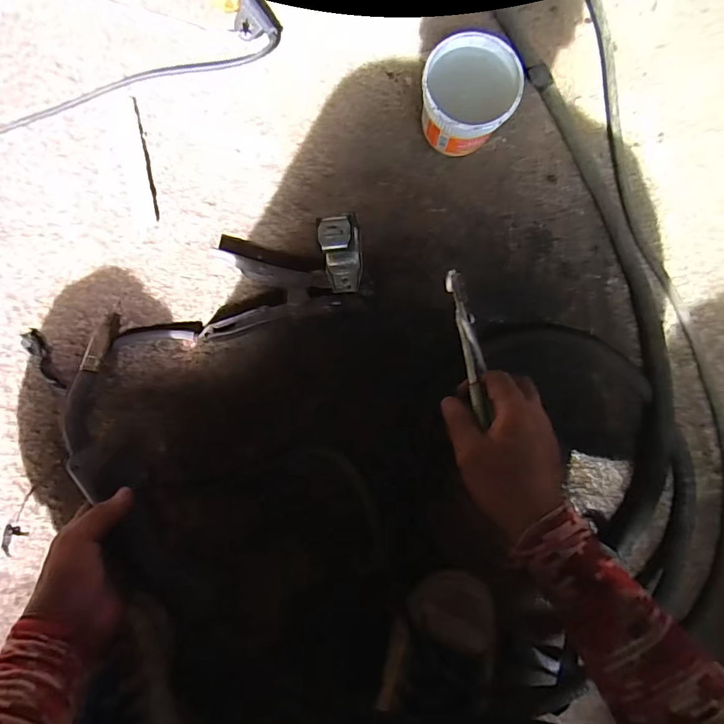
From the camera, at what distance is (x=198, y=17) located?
508 millimetres

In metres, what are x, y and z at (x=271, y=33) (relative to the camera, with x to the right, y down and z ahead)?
(-0.099, -0.358, 0.496)

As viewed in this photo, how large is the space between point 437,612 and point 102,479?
34.2 cm

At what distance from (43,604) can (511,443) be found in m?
0.36

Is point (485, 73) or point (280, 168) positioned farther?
point (280, 168)

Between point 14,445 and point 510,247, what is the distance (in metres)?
0.58

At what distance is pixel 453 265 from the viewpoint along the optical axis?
1.665 ft

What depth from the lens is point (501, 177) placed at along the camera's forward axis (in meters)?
0.51

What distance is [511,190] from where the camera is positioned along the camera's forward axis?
513 millimetres

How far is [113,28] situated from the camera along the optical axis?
0.51 m

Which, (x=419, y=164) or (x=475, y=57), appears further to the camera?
(x=419, y=164)

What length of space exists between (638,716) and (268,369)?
0.40 metres

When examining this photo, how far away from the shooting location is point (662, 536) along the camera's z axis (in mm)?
498

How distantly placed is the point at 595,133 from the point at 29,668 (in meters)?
0.70

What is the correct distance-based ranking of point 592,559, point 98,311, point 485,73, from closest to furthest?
point 592,559 < point 485,73 < point 98,311

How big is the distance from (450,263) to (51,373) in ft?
1.47

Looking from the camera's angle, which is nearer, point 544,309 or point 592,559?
point 592,559

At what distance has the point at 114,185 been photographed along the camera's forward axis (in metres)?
0.50

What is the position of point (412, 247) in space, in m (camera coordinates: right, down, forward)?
(0.056, -0.128, 0.510)

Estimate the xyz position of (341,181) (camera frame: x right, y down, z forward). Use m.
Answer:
(-0.023, -0.201, 0.508)

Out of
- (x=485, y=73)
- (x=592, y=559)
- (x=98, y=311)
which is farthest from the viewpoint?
(x=98, y=311)

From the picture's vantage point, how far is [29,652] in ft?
0.99

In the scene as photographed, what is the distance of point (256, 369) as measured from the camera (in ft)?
1.60
